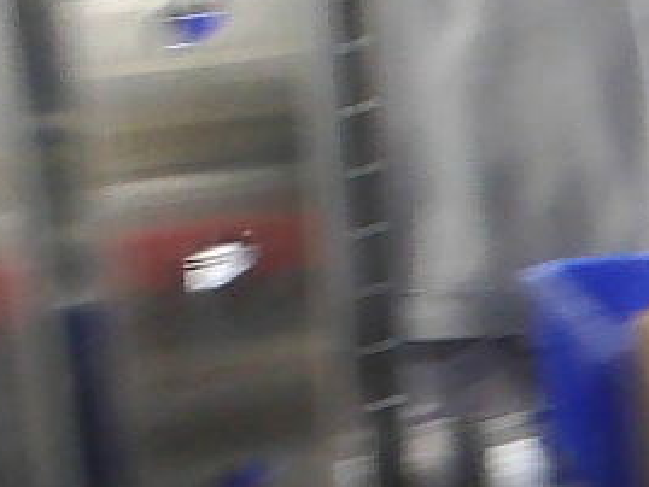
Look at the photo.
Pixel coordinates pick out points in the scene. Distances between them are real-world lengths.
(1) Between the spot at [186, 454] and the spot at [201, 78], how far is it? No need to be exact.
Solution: From the spot at [201, 78] to the spot at [186, 454] it is 79 millimeters.
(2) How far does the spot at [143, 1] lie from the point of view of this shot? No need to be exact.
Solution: From the lens, the spot at [143, 1] is about 243 millimeters away.
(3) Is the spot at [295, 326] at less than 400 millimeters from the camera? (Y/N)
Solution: Y
